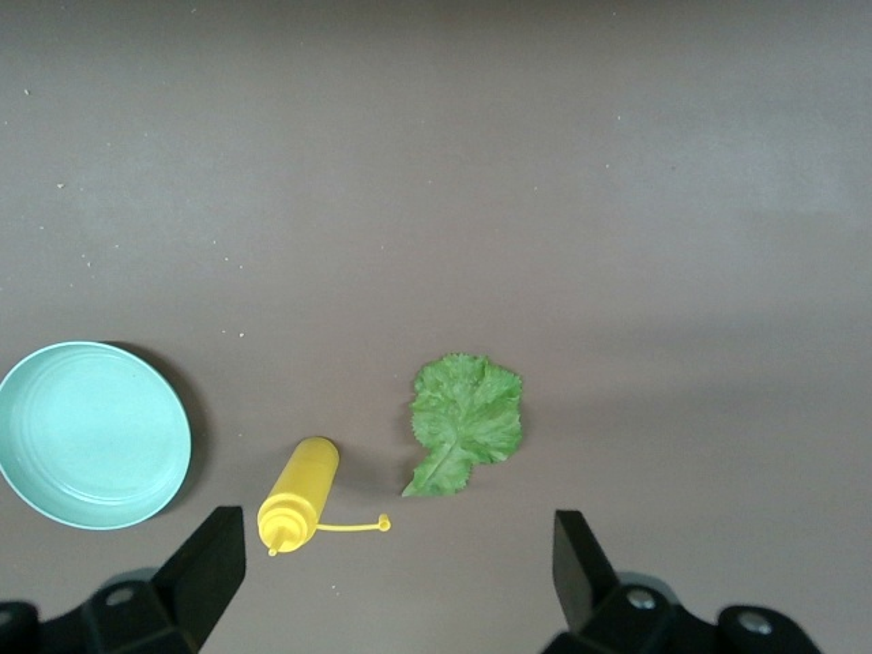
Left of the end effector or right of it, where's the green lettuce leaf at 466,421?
right
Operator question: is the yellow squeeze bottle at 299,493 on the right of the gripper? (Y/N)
N
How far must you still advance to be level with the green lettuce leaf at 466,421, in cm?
36.8 centimeters
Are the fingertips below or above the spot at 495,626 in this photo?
above
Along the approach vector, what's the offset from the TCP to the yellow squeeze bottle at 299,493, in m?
0.254 meters
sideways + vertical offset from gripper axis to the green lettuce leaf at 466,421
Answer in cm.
right: 4.2 centimeters, then down: 7.7 centimeters
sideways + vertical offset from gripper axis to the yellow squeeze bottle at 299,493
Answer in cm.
left: 10.1 centimeters, then down: 10.4 centimeters
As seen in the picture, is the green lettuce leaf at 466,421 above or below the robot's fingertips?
above
